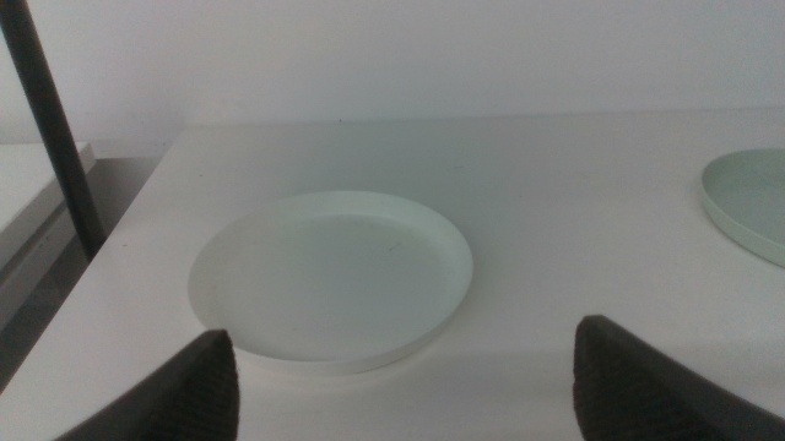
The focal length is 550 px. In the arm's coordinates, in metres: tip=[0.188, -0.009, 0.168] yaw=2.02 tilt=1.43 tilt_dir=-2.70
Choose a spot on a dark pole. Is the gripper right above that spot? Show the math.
Dark pole: at (53, 123)
Going straight down, the gripper lands: below the picture
Gap right in the picture: about -0.245 m
Gap up in the picture: about 0.302 m
Picture right, in the arm's axes = (cos(yaw), sin(yaw)) = (cos(2.02), sin(2.02)) = (-0.434, 0.901)
Picture up, in the arm's axes = (-sin(yaw), cos(yaw)) = (-0.901, -0.434)
Move = gap right * picture right + gap up * picture up = -0.245 * (-0.434, 0.901) + 0.302 * (-0.901, -0.434) = (-0.166, -0.352) m
New position = tip + move = (0.188, -0.009) + (-0.166, -0.352) = (0.022, -0.361) m
Length of the move = sqrt((-0.166)^2 + (-0.352)^2) = 0.389 m
Lined up (within 0.02 m)? 0.389 >= 0.02, so no
